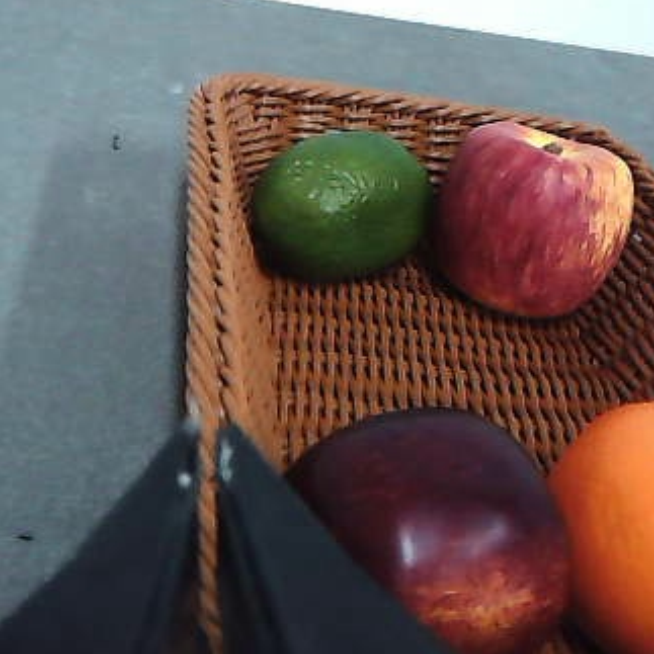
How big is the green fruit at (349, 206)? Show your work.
Physical size ≈ 6.9 cm
Edge pixels: (254, 206), (428, 206)
Size in the image = 428 − 254 = 174 px
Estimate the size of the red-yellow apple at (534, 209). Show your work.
Physical size ≈ 6.9 cm
Edge pixels: (503, 311), (556, 137)
Size in the image = √((556 − 503)² + (311 − 137)²) = 182 px
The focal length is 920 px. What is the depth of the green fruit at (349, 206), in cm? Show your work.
Distance = focal length × physical size ÷ size in the image = 920 × 6.9 ÷ 174 = 36.5 cm
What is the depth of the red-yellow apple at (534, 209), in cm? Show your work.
Distance = focal length × physical size ÷ size in the image = 920 × 6.9 ÷ 182 = 34.9 cm
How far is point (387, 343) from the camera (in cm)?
34.2
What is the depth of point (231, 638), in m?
0.103
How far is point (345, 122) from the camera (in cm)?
40.9
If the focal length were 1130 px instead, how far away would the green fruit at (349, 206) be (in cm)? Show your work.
Distance = focal length × physical size ÷ size in the image = 1130 × 6.9 ÷ 174 = 44.8 cm
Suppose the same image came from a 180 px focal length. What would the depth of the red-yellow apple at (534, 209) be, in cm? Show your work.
Distance = focal length × physical size ÷ size in the image = 180 × 6.9 ÷ 182 = 6.8 cm
